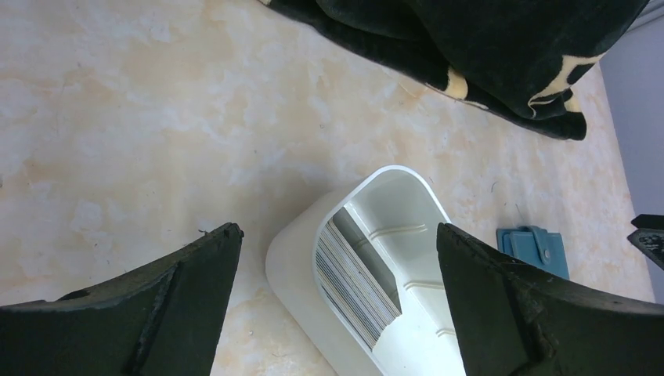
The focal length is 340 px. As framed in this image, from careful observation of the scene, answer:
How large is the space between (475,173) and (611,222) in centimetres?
35.0

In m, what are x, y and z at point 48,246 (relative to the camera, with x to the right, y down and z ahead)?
(-0.152, 0.031, 0.175)

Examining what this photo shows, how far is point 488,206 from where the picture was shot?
15.02 inches

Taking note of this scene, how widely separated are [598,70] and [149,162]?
810 millimetres

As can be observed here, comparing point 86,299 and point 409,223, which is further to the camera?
point 409,223

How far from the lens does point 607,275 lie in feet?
1.655

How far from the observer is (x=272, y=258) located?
0.217 metres

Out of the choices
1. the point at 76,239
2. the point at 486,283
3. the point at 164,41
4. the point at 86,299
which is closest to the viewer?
the point at 86,299

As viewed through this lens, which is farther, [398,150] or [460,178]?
[460,178]

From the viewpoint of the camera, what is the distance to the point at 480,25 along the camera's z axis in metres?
0.309

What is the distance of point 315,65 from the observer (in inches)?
11.47

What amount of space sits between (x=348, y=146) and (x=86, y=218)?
0.190 m

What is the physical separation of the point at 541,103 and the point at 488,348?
433 mm

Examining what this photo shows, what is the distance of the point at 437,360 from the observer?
29.8 cm

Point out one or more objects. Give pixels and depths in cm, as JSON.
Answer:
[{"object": "tray", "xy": [294, 258], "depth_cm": 18.3}, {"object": "cards", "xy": [356, 274], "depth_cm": 22.2}]

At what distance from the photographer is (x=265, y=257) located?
0.235m

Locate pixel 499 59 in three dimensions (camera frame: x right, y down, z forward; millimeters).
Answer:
(167, -133, 347)

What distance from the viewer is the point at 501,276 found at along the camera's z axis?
0.297 feet
